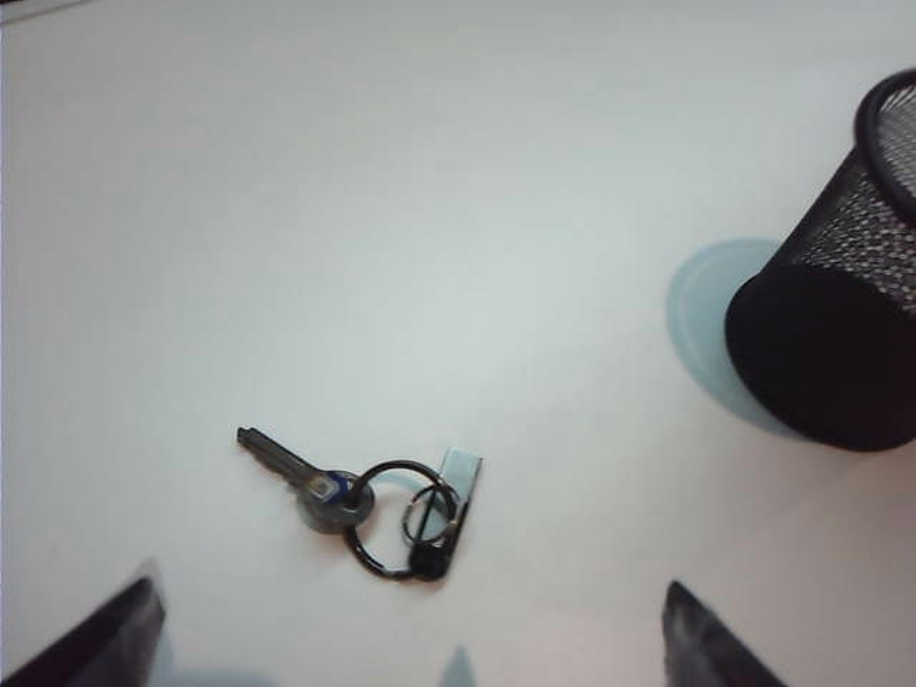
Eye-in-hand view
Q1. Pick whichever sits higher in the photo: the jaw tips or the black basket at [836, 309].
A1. the black basket at [836, 309]

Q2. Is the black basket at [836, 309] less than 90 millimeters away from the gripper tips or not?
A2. no

